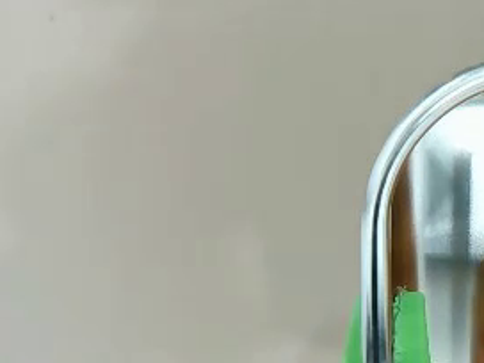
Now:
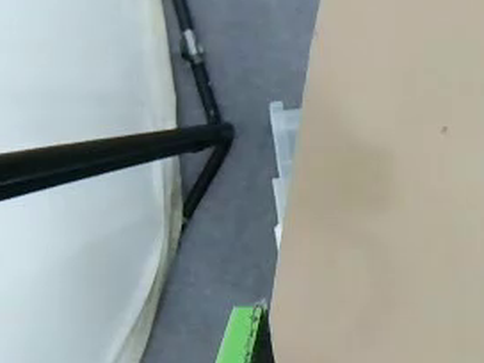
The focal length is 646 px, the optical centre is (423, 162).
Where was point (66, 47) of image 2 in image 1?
out of view
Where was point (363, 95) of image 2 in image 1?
out of view
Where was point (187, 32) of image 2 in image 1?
out of view
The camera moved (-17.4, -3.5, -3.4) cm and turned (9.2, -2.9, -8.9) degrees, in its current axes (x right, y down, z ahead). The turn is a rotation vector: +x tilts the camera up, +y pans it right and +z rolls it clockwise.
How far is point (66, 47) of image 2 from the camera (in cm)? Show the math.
In image 1: out of view, so can't triangulate
Estimated depth ≈ 92.7 cm
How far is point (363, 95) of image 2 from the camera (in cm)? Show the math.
In image 1: out of view, so can't triangulate
Estimated depth ≈ 33.3 cm
